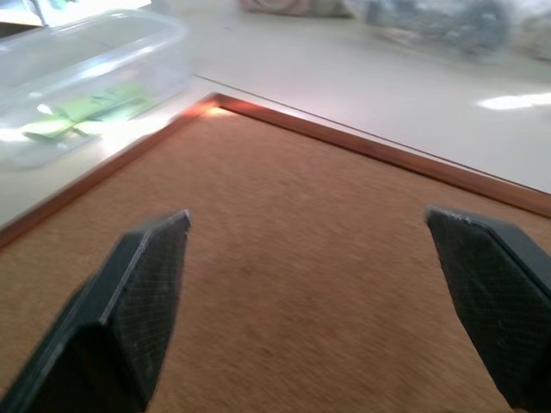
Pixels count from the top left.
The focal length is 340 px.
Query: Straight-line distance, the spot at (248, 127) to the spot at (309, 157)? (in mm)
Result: about 67mm
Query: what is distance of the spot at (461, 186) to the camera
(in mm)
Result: about 215mm
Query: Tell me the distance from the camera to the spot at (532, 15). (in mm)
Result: about 348mm
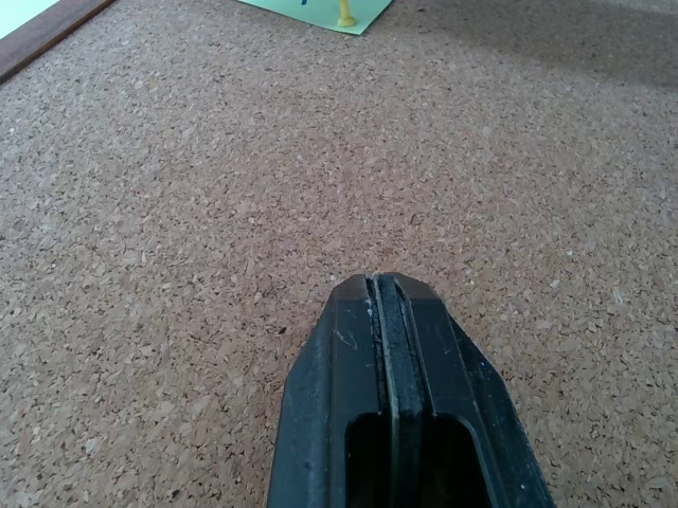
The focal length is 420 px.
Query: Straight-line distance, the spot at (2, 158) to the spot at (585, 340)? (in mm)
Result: about 181mm
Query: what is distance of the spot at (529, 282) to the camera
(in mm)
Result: about 113mm
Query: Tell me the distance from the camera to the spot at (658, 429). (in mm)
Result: about 93mm
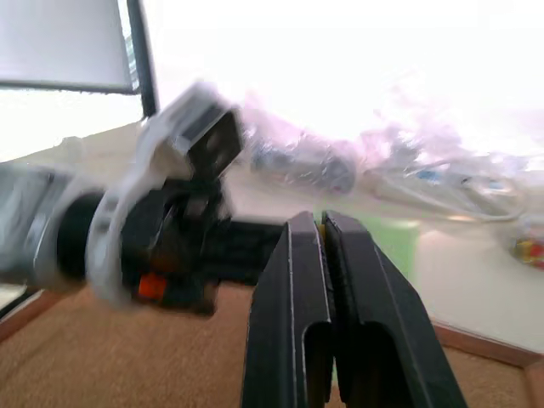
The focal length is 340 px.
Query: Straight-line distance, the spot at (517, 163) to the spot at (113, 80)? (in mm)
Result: about 1038mm
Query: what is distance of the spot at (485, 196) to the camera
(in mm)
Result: about 435mm
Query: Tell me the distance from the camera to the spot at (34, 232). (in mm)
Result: about 142mm
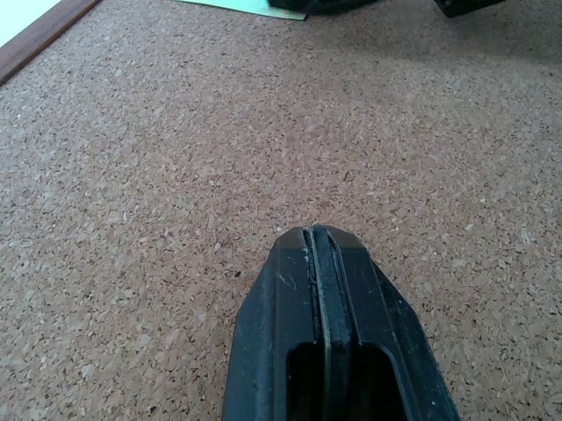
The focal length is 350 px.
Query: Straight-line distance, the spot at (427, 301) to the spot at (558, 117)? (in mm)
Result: about 97mm
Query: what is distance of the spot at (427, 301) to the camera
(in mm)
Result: about 97mm
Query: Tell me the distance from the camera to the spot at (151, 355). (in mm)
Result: about 91mm
